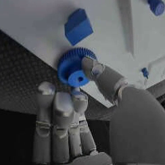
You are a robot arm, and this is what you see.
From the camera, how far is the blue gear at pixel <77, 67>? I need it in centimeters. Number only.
11.5
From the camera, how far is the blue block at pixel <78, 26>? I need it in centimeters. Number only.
6.8
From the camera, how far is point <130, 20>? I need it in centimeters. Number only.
8.4
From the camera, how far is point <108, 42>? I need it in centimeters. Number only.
11.8
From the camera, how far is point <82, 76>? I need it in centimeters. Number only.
12.7
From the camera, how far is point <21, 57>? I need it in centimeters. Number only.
11.0
